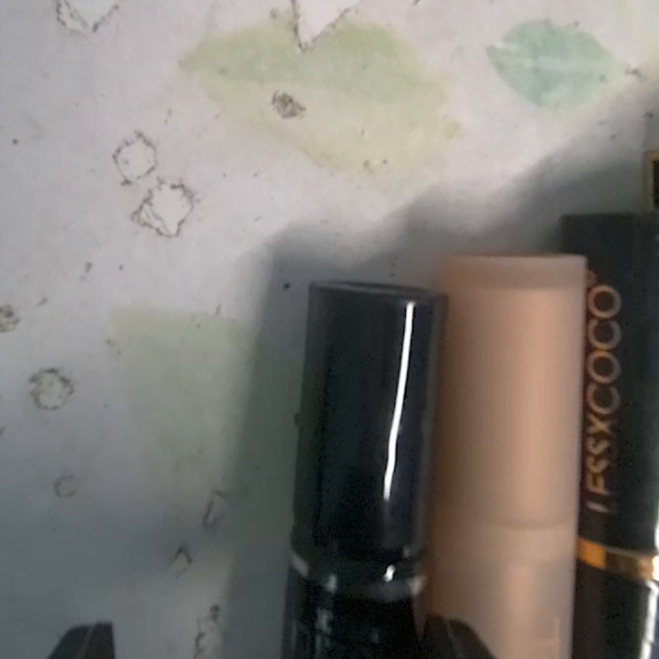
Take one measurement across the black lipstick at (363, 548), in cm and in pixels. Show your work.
Physical span ~ 1.8 cm
Edge pixels: (291, 543), (423, 553)
Span in the image = sqrt((423 - 291)**2 + (553 - 543)**2) = 132 px
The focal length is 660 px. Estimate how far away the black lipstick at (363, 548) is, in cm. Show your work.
Distance = focal length * physical span / span in the image = 660 * 1.8 / 132 = 9.0 cm
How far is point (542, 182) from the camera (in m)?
0.109
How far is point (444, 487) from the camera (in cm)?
9.7
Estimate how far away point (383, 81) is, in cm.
10.5
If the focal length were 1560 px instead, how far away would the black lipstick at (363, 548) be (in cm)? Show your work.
Distance = focal length * physical span / span in the image = 1560 * 1.8 / 132 = 21.3 cm
